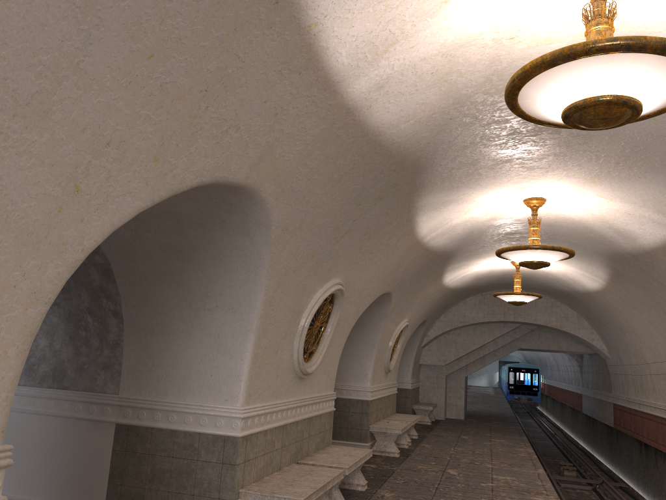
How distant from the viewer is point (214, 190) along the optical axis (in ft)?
13.6

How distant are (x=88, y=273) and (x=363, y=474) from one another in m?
5.39

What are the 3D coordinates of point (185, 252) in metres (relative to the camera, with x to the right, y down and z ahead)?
(-1.31, 0.02, 5.09)

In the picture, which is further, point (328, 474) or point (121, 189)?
point (328, 474)

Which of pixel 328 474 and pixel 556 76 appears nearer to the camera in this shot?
pixel 556 76

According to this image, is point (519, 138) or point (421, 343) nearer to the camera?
point (519, 138)

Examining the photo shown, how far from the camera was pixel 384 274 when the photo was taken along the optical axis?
8.60 meters

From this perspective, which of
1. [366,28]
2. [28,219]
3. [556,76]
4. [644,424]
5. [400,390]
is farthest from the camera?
[400,390]

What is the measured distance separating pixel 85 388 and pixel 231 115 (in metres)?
3.69

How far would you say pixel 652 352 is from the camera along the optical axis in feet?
38.8

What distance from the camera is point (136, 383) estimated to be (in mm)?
5552

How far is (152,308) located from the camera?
5511 mm

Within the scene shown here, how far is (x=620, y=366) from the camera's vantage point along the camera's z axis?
14998 millimetres

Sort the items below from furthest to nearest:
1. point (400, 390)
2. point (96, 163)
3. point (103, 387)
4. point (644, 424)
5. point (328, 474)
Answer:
point (400, 390) → point (644, 424) → point (328, 474) → point (103, 387) → point (96, 163)

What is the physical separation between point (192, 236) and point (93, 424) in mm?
2217

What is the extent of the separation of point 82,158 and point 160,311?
306 centimetres

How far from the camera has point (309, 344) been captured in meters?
6.85

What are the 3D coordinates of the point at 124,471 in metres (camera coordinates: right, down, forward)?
(-1.95, 2.07, 5.40)

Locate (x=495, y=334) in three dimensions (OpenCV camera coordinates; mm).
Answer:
(4961, 2595, 17633)

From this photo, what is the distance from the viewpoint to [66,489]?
217 inches

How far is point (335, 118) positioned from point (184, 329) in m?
2.58

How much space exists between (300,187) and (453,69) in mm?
1460

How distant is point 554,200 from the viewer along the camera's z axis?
7778mm
